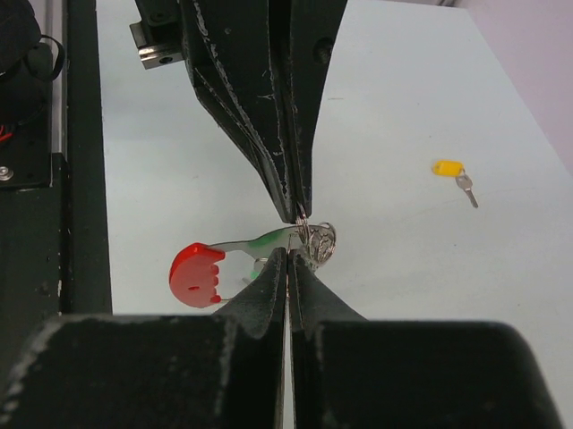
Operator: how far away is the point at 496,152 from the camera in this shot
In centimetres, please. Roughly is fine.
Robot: About 56 centimetres.
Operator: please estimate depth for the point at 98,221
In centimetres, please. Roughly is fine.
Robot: 37 centimetres from the camera.
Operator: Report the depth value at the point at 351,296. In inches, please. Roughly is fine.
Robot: Its depth is about 15 inches.
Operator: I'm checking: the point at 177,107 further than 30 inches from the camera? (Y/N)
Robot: N
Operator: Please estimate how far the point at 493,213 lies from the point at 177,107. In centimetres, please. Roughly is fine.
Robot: It's about 46 centimetres.
